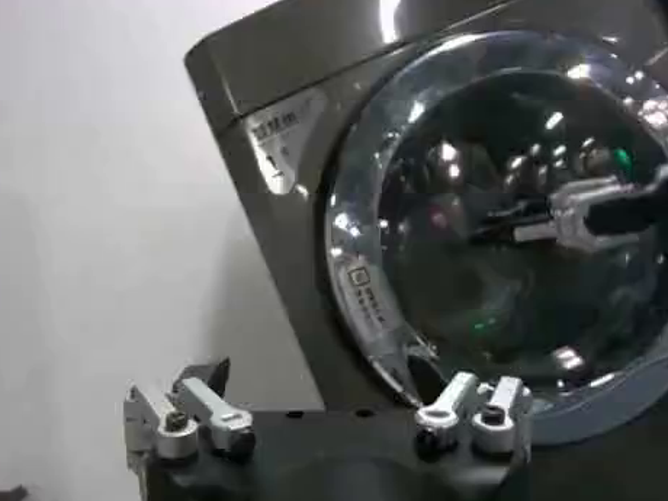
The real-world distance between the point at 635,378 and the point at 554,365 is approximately 0.10 m.
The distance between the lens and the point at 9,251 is 1.31 m.
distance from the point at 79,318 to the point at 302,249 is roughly 0.92 m
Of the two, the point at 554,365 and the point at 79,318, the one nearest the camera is the point at 554,365.
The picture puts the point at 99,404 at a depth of 1.27 m.
